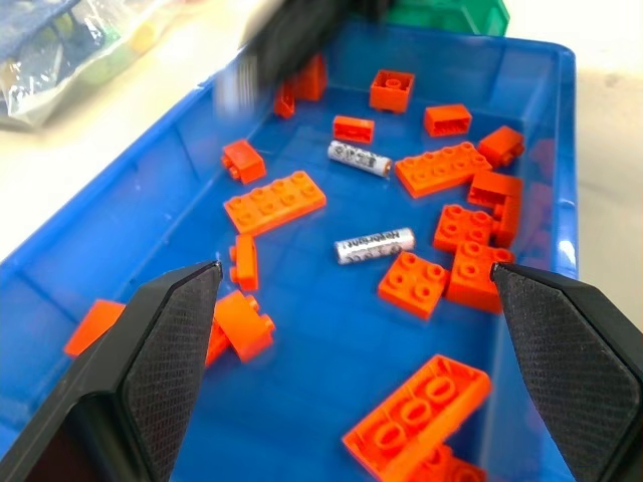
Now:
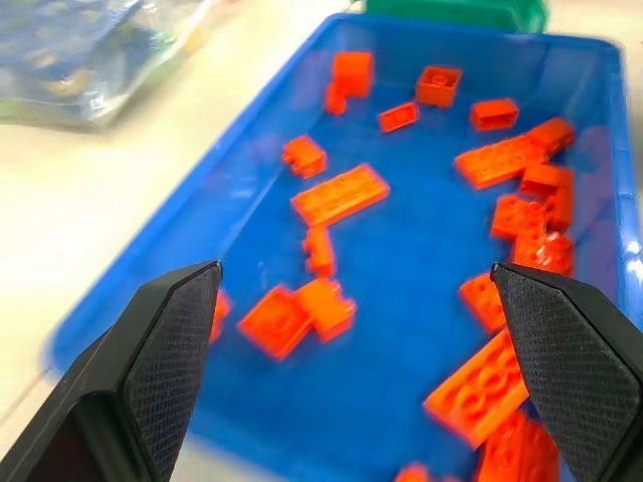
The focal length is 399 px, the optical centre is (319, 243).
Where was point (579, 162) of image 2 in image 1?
[529, 171]
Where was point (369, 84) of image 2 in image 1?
[321, 87]
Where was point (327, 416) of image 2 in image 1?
[234, 448]
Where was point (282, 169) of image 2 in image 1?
[221, 172]
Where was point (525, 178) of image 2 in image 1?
[474, 186]
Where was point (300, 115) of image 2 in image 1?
[243, 117]
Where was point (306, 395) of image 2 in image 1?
[215, 423]
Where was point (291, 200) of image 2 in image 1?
[225, 204]
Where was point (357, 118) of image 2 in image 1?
[305, 122]
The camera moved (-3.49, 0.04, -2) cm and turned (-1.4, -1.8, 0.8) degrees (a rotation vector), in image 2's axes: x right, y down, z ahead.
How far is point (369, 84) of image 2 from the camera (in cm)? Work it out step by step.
Match in image 1: (321, 87)
Lens distortion: small
Corrected for the turn = (321, 87) rotated by (1.4, 1.8, -0.8) degrees = (331, 75)
Parallax in x = 331 - 369 = -38 px
Pixels from centre = 331 - 319 = 12 px
Depth = (focal length * move right - pixels from centre * move ahead) / parallax = (399 * (-3.49) - 12 * (-2)) / (-38) = (-1392.51 - (-24)) / (-38) = -1368.51 / (-38) = 36.0 cm
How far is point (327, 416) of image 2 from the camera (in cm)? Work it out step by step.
Match in image 1: (234, 448)
Lens distortion: small
Corrected for the turn = (234, 448) rotated by (1.4, 1.8, -0.8) degrees = (251, 436)
Parallax in x = 251 - 327 = -76 px
Pixels from centre = 251 - 319 = -68 px
Depth = (focal length * move right - pixels from centre * move ahead) / parallax = (399 * (-3.49) - (-68) * (-2)) / (-76) = (-1392.51 - 136) / (-76) = -1528.51 / (-76) = 20.1 cm
